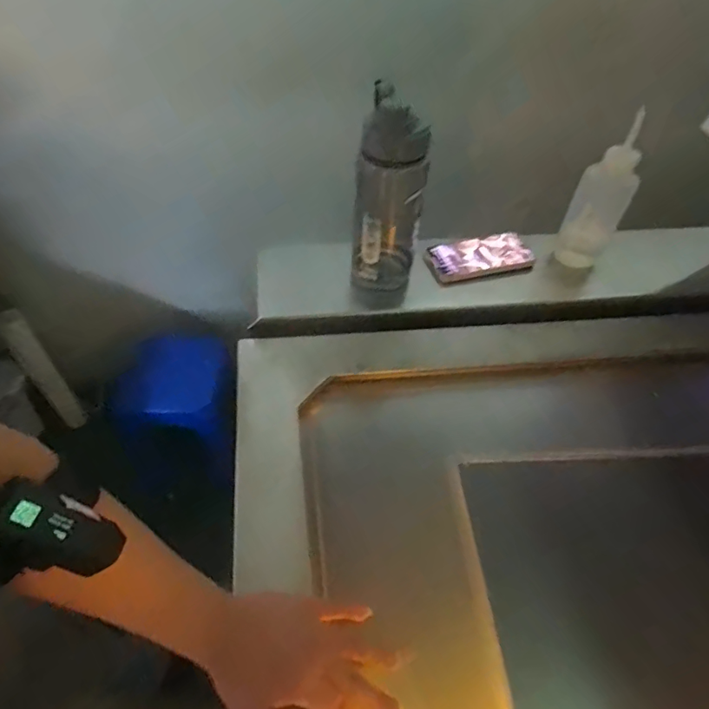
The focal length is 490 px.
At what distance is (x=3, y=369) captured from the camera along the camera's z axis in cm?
149.2

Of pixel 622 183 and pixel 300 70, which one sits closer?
pixel 622 183

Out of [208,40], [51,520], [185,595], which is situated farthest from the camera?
[208,40]

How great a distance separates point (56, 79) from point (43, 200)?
350 millimetres

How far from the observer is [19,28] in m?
1.006

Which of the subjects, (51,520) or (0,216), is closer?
(51,520)

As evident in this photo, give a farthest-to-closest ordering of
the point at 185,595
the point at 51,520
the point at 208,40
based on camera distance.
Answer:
1. the point at 208,40
2. the point at 185,595
3. the point at 51,520

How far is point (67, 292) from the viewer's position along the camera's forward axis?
5.015 ft

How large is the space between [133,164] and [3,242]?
0.435m

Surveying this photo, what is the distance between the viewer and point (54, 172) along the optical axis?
1.308 meters

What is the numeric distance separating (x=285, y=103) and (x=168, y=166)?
15.68 inches

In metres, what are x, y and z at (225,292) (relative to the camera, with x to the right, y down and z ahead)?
(-0.467, -0.222, 1.731)

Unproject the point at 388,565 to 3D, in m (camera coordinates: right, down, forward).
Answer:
(0.047, 0.297, 0.682)

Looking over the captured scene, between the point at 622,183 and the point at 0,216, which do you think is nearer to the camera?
the point at 622,183

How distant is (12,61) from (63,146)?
0.767 ft

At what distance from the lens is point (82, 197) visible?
4.571ft

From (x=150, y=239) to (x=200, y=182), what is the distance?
9.77 inches

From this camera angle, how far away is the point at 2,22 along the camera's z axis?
0.983 meters

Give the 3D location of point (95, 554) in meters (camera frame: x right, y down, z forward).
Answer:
(-0.154, 0.119, 0.281)

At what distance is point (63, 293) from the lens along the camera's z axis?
4.996 feet

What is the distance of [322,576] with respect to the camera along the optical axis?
20.12 inches

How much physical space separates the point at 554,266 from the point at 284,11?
1084mm

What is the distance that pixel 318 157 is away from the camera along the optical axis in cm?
164.1
